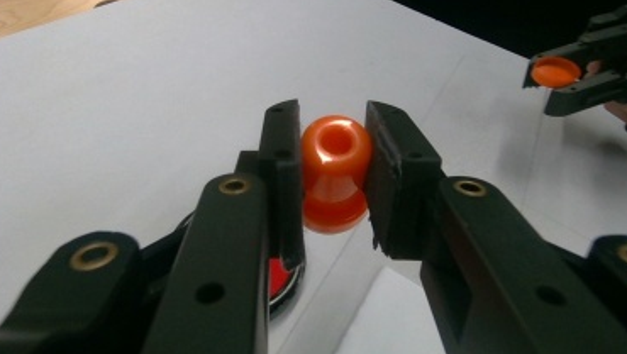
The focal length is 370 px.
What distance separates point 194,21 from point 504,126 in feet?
0.978

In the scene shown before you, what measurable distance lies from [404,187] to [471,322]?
0.094 feet

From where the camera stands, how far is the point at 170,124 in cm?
24.6

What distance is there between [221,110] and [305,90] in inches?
2.96

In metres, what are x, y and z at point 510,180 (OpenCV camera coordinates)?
(0.151, 0.003, 0.284)

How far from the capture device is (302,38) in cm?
35.7

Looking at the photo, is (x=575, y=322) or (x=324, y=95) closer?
(x=575, y=322)

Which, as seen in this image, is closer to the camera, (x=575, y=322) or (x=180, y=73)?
(x=575, y=322)

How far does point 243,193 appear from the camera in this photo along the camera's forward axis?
6.9 cm

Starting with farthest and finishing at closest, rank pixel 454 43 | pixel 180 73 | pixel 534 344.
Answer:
1. pixel 454 43
2. pixel 180 73
3. pixel 534 344

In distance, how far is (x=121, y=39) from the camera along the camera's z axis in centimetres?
29.4

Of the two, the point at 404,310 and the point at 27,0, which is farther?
the point at 27,0

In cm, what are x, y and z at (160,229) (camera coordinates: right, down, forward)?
(-8.2, 2.8, 19.6)

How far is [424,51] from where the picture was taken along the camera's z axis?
390 millimetres

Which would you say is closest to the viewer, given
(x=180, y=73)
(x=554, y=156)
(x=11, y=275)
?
(x=11, y=275)

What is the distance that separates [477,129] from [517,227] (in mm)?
281

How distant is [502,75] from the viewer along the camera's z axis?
39.2 cm

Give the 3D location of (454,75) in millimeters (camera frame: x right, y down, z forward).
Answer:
(143, -103, 371)

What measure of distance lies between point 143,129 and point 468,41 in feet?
1.220

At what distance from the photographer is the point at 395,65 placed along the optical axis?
35.9 cm

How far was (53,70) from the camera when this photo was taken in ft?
0.835

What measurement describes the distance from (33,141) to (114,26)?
0.139m

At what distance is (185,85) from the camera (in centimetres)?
27.5
